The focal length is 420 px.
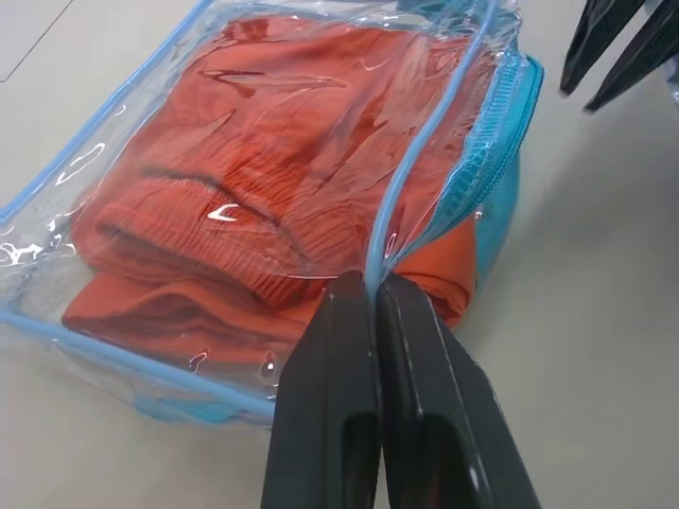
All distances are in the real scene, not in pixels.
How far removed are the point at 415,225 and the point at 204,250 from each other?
72 millimetres

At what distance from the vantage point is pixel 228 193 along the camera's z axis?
0.485 feet

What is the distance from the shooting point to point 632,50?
13.8cm

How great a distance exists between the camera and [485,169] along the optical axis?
0.106 m

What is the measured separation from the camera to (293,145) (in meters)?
0.155

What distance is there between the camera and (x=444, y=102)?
0.128 metres

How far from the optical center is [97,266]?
16.2 centimetres

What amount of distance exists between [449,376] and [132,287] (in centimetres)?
12.9

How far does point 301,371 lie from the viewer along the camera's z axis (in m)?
0.063

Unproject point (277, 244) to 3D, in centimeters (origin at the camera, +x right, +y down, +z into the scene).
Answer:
(-2.0, -0.4, 13.2)

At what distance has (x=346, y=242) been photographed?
122 mm

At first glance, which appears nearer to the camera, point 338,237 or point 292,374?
point 292,374

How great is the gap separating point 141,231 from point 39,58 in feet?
0.746

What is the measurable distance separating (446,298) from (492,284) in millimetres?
55

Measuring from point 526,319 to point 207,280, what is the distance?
0.116 m

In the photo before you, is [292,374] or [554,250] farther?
[554,250]

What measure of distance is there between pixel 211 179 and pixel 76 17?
0.260 m

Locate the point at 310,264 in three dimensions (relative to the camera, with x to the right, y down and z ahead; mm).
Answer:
(-9, 3, 124)

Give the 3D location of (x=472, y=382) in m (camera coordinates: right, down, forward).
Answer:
(0.020, 0.019, 0.062)

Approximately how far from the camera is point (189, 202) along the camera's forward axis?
0.150 m

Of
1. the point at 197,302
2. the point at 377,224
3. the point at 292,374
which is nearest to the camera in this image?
the point at 292,374

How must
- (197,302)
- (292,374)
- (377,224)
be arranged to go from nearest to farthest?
1. (292,374)
2. (377,224)
3. (197,302)

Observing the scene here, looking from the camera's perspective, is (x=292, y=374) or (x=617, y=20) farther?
(x=617, y=20)
